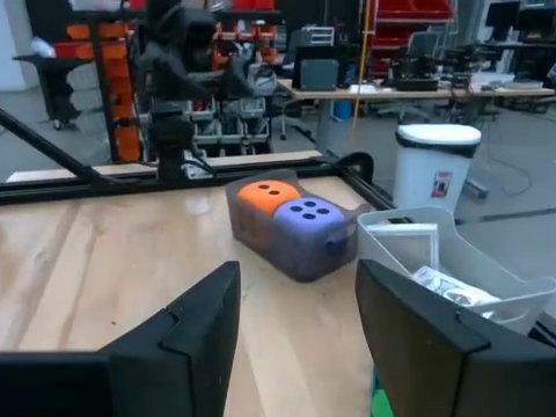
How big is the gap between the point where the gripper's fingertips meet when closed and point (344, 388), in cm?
29.2

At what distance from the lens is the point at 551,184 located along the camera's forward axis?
307.8cm

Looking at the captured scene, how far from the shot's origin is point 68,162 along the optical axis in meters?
0.68

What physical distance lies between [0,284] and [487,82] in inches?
122.07

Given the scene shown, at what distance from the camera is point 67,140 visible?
3.11 meters

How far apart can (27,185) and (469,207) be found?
2691mm

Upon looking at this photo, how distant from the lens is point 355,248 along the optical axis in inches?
20.88

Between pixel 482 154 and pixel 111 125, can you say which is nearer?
pixel 111 125

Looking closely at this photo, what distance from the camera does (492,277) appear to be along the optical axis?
0.45m

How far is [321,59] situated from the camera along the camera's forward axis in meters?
2.35

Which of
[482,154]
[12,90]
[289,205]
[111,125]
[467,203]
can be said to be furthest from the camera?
[12,90]

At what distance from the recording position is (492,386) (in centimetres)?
5.3

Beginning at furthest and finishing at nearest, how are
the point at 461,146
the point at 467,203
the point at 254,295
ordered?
the point at 467,203 → the point at 461,146 → the point at 254,295

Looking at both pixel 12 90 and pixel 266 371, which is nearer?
pixel 266 371

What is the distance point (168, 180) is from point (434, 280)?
53.2 centimetres

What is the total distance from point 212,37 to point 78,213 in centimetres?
38.5

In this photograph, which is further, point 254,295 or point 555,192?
point 555,192

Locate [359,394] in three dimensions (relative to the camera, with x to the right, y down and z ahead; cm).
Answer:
(7.5, 17.3, 34.9)

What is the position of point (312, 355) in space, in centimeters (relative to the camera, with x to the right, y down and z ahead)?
(3.5, 15.2, 38.9)

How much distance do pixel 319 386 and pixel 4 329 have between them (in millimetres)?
352

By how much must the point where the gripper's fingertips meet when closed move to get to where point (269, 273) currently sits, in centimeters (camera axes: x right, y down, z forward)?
(-1.8, 7.0, 40.4)

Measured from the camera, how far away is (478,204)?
2.72 m

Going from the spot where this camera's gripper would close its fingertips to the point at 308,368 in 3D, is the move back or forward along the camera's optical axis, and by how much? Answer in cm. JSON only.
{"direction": "forward", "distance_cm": 26.4}

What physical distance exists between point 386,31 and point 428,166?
316.6 cm

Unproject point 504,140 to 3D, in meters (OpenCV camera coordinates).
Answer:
(2.477, -0.743, 4.198)

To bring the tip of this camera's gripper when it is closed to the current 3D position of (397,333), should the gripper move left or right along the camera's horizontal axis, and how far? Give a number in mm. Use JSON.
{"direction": "right", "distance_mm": 20}

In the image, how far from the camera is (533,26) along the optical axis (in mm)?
5068
